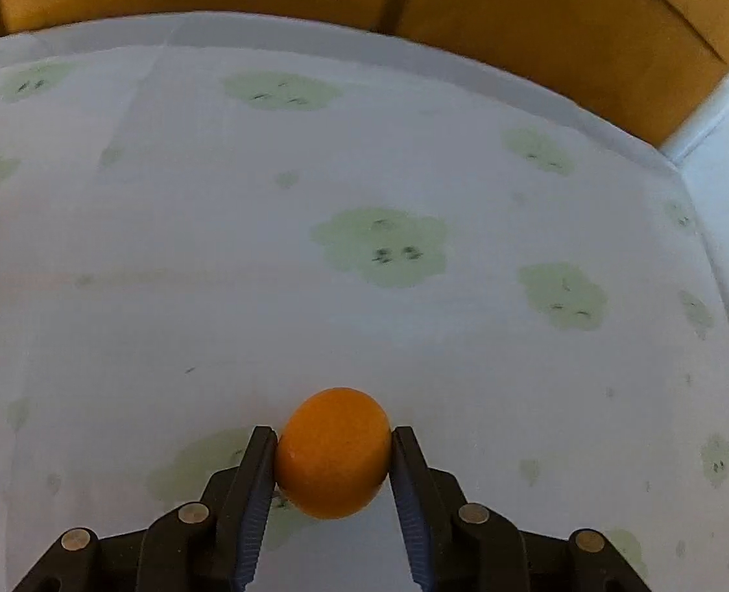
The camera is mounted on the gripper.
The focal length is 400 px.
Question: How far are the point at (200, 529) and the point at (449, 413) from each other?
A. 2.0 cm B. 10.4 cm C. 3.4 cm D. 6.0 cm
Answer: B

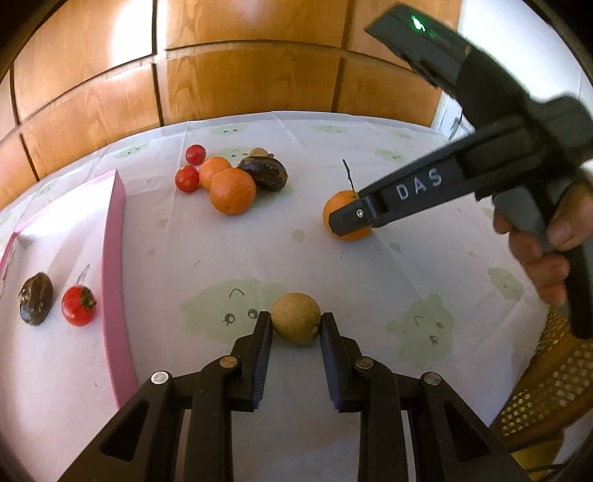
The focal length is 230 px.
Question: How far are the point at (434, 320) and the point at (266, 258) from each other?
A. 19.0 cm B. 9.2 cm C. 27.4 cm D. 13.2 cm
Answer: D

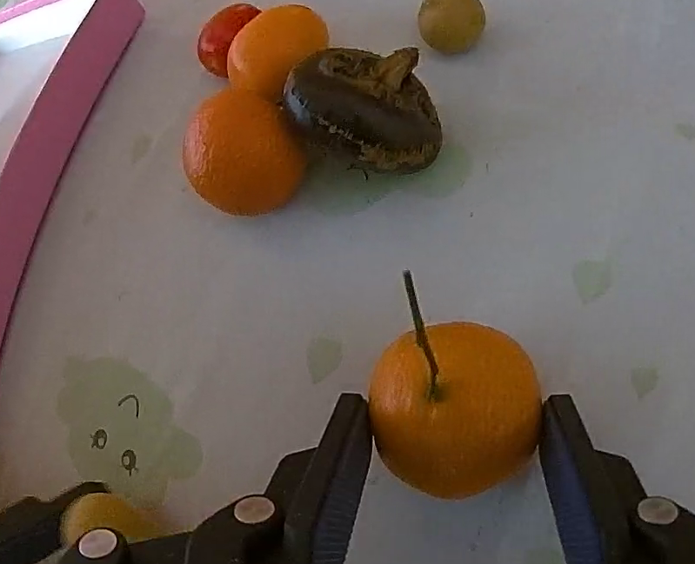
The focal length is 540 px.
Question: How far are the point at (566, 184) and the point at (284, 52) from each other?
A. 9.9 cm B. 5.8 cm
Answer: A

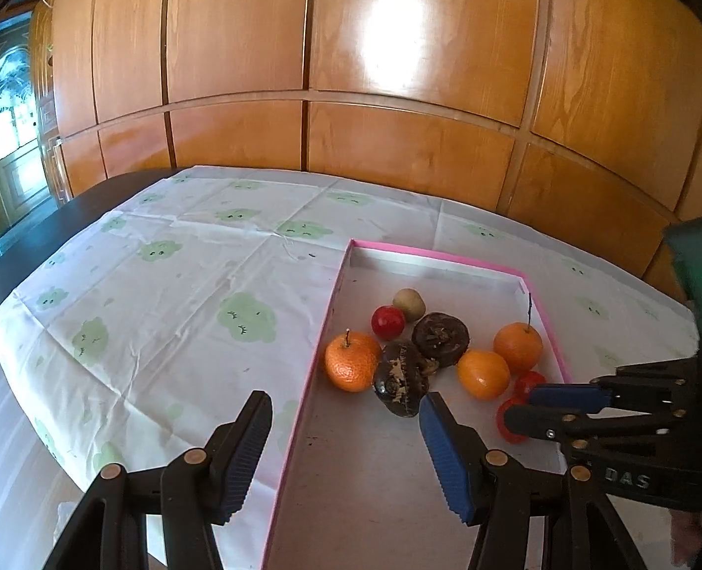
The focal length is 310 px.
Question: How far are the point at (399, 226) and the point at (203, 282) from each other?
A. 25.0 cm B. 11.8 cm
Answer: A

